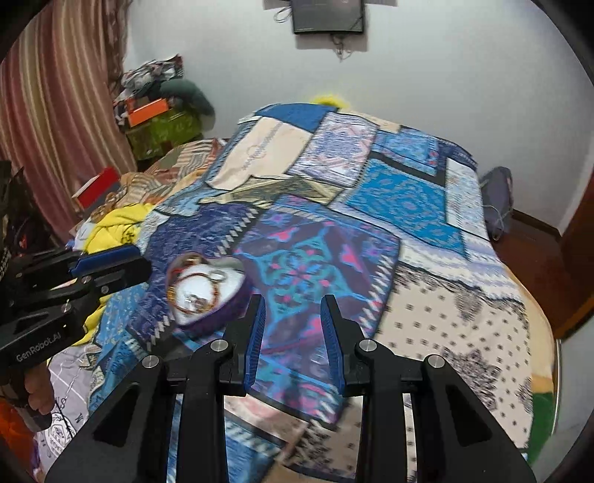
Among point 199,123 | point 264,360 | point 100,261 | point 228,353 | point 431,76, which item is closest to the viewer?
point 228,353

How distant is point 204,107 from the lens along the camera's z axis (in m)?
1.38

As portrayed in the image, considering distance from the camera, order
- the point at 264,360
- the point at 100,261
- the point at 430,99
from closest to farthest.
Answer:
1. the point at 100,261
2. the point at 264,360
3. the point at 430,99

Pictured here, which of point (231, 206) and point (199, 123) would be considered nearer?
point (231, 206)

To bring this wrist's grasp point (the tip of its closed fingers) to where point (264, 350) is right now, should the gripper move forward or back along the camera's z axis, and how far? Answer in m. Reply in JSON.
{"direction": "forward", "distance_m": 0.085}

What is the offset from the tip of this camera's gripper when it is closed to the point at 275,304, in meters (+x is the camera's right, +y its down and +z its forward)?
(-0.017, 0.028, 0.119)

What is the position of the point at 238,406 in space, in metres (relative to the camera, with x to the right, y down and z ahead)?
(-0.048, 0.152, 0.174)

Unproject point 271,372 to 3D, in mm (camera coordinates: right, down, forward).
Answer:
(-18, 125, 202)

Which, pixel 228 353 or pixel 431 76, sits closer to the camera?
pixel 228 353

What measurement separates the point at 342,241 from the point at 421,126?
4.161 feet

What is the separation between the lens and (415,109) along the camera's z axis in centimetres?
100.5

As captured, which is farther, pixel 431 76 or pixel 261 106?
pixel 261 106

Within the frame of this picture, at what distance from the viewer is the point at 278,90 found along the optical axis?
1225 mm

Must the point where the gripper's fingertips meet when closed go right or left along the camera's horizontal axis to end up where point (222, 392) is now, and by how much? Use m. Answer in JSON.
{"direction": "left", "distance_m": 0.023}

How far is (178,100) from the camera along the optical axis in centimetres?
121.3

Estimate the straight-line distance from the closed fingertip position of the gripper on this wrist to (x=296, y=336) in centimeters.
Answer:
11.2

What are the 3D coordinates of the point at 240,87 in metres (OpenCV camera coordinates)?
(-0.335, -1.079, 1.271)

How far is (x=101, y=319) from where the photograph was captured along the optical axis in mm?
350

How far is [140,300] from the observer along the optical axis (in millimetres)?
260

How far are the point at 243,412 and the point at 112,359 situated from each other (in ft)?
0.63

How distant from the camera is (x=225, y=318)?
22.7 cm

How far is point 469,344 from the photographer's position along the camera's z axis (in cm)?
18.1

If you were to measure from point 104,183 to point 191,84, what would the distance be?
899 mm

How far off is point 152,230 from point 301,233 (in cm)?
30.0

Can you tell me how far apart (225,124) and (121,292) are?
1.56 m

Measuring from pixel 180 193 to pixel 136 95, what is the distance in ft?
4.43

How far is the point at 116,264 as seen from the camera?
0.12 meters
